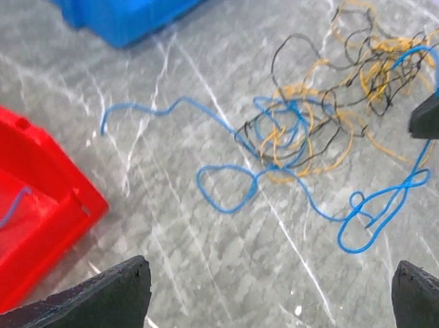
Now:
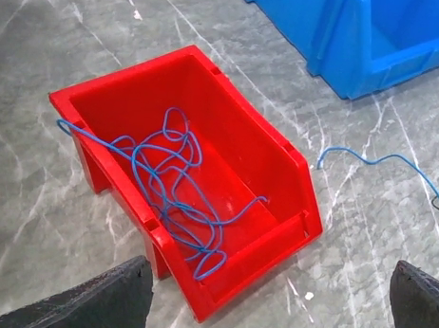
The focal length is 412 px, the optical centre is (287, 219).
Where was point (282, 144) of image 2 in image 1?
[16, 123]
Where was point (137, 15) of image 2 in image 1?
out of view
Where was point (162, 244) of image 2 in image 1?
out of view
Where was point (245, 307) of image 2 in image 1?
hidden
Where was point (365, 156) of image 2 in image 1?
[155, 107]
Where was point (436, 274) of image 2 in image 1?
[253, 210]
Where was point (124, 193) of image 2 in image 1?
out of view
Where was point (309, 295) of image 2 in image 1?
hidden
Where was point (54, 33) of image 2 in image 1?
out of view
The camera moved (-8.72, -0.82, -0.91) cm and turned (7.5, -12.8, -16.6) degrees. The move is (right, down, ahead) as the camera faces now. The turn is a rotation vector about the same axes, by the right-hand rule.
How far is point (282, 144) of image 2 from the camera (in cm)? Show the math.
Same point in image 1: (16, 123)
Lens distortion: small
With the camera's turn undone = (16, 123) rotated by (-7.5, 12.8, 16.6) degrees = (162, 133)
Parallax in x = 162 - 282 = -120 px
Pixels from centre = 162 - 287 = -125 px
Depth = (focal length × move right - pixels from centre × move ahead) / parallax = (412 × (-8.72) - (-125) × (-0.91)) / (-120) = (-3592.64 - 113.75) / (-120) = -3706.39 / (-120) = 30.9 cm
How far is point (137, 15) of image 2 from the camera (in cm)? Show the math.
Same point in image 1: out of view, so can't triangulate
Estimated depth ≈ 44.6 cm
